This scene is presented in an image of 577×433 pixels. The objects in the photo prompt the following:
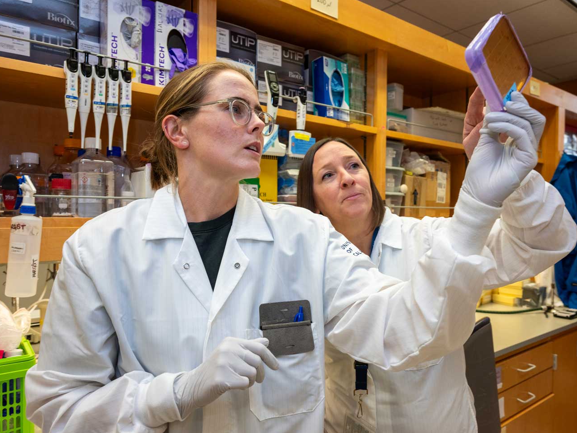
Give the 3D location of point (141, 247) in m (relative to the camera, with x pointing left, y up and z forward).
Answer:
(0.34, -0.07, 0.97)

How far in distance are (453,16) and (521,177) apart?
2727 millimetres

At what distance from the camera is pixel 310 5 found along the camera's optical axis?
1.71 meters

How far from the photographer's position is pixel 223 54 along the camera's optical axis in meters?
1.68

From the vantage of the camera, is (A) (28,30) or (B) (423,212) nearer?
(A) (28,30)

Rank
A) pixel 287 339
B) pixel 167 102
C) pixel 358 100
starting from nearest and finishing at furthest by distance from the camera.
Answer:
1. pixel 287 339
2. pixel 167 102
3. pixel 358 100

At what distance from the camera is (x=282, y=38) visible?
1999 mm

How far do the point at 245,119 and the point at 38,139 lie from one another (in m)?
1.00

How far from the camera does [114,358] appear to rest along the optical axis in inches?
37.2

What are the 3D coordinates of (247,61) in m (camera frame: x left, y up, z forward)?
(0.17, 0.65, 1.75)

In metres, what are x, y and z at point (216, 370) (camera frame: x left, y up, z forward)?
(0.14, -0.29, 0.79)

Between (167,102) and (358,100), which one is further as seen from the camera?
(358,100)

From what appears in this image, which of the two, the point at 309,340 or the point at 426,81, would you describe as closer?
the point at 309,340

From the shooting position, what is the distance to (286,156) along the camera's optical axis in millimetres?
1899

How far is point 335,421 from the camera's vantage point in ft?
4.33

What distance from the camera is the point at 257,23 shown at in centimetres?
183

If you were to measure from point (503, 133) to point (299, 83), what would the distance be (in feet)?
4.17

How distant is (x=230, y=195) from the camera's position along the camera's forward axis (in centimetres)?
109

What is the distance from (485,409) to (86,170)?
64.4 inches

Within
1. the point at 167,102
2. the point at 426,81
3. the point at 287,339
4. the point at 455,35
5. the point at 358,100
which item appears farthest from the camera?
the point at 455,35

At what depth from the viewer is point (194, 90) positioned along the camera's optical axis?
1082 millimetres

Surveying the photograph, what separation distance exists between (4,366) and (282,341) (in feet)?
2.35

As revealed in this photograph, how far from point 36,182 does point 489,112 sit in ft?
4.71
